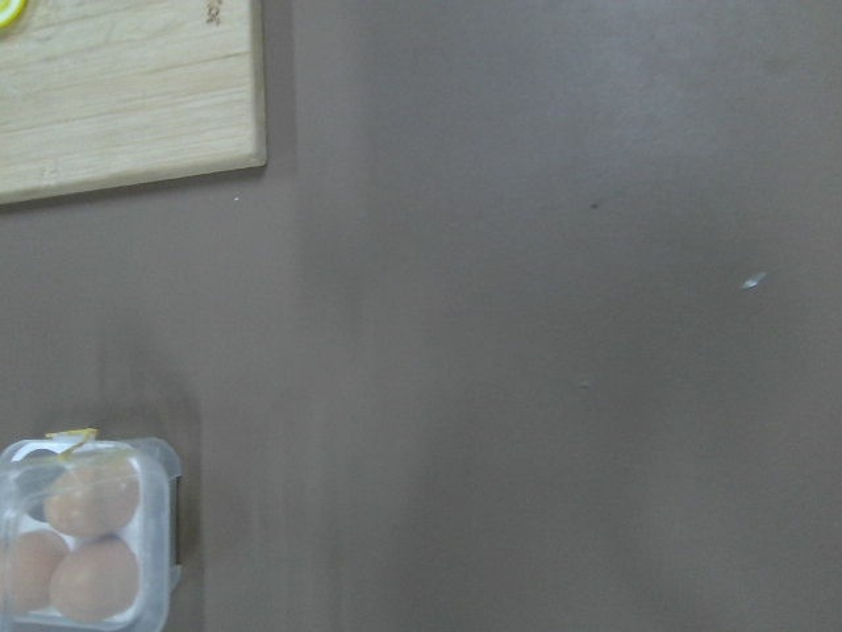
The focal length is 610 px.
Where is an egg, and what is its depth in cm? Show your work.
Pixel: (95, 585)
Edge pixels: (53, 603), (135, 562)
Size in pixels = sqrt((135 - 53)**2 + (603 - 562)**2) = 92 px
Real size ~ 5.0 cm
Depth = focal length * real size / size in pixels = 610 * 5.0 / 92 = 33.2 cm
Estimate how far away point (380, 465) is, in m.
0.342
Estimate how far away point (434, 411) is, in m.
0.337
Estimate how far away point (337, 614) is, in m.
0.341
